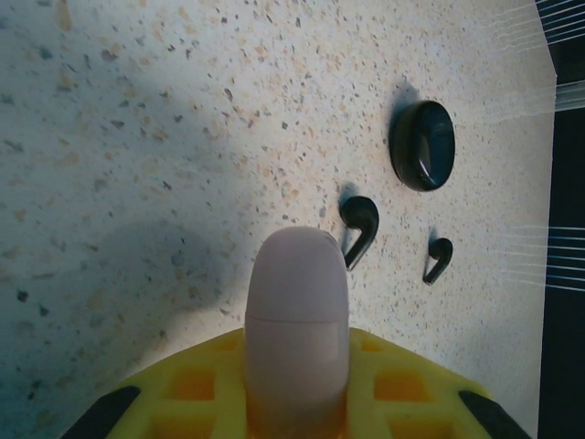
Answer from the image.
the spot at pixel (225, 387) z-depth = 0.064 metres
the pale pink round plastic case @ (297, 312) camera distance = 0.063 metres
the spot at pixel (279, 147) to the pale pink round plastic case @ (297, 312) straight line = 0.078 metres
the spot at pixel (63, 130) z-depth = 0.079 metres
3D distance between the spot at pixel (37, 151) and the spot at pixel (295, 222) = 0.084 metres
